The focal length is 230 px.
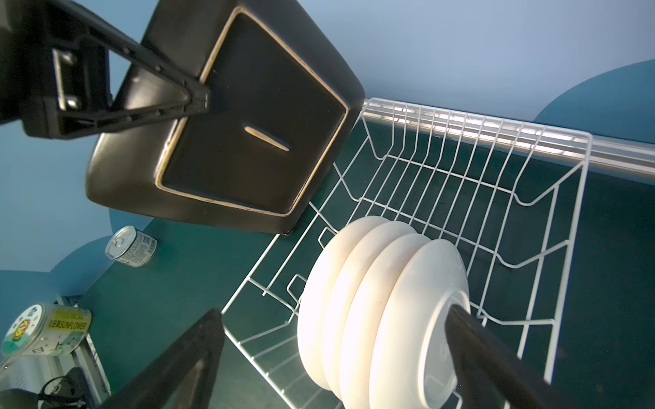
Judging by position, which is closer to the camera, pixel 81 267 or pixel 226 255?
pixel 226 255

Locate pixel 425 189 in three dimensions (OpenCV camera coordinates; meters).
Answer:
(0.184, 0.006, 0.438)

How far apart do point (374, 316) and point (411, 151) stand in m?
0.369

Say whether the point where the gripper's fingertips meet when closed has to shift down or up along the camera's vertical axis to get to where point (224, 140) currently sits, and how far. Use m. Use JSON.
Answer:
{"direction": "up", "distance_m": 0.085}

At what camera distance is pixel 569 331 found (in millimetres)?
293

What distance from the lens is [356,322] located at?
0.205 m

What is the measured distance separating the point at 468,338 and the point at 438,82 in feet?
1.497

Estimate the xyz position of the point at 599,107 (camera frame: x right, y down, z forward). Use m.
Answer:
(0.394, -0.105, 0.333)

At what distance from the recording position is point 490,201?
0.397 m

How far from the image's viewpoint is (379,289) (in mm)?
212

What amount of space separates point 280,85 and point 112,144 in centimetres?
12.3

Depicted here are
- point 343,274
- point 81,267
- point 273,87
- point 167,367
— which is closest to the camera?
point 167,367

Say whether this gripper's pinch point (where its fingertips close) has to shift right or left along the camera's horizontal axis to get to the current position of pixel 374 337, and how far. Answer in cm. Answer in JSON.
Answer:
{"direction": "right", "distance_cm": 4.1}

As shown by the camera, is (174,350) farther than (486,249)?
No

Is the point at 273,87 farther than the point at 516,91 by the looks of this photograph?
No

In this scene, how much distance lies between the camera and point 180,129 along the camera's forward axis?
6.22 inches

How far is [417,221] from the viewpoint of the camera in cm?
41.4

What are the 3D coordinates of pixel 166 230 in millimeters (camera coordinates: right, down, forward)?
(-426, 110, 599)

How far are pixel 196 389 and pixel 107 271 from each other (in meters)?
0.732

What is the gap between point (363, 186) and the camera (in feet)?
1.605

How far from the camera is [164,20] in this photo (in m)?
0.137

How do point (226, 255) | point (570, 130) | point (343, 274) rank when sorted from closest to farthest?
point (343, 274) < point (570, 130) < point (226, 255)

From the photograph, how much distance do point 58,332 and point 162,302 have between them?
195mm

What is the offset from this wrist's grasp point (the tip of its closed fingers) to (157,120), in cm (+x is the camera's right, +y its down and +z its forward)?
(-10.7, -8.9, 5.0)

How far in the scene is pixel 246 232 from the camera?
0.521 metres

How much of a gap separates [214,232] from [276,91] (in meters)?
0.458

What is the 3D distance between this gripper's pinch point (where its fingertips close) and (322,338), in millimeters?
152
